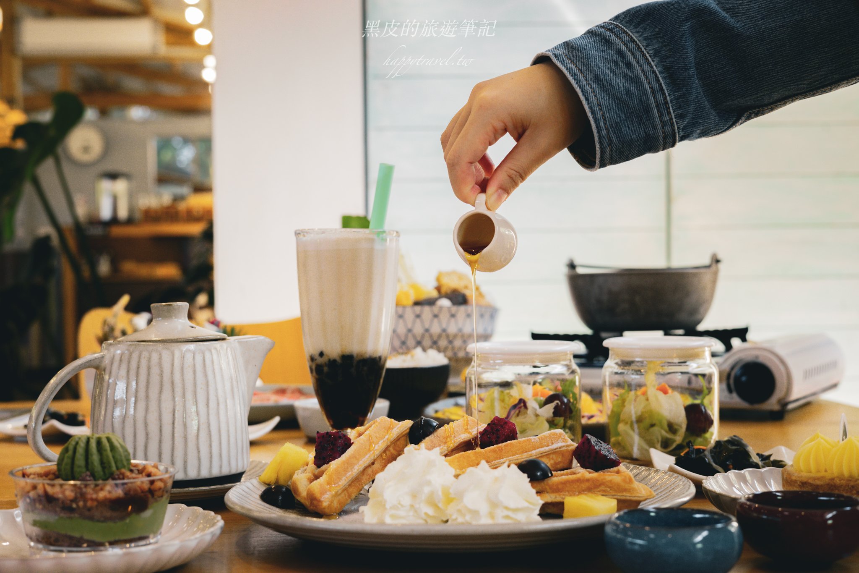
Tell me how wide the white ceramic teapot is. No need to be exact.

152 mm

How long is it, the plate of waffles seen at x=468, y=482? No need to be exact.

296 mm

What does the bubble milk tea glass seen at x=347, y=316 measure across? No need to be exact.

71 mm

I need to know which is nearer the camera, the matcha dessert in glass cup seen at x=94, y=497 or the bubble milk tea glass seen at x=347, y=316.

the matcha dessert in glass cup

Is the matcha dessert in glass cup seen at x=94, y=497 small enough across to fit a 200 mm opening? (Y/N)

Y

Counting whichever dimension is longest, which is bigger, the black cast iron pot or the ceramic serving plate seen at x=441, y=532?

the ceramic serving plate

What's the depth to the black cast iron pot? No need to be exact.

1468 mm

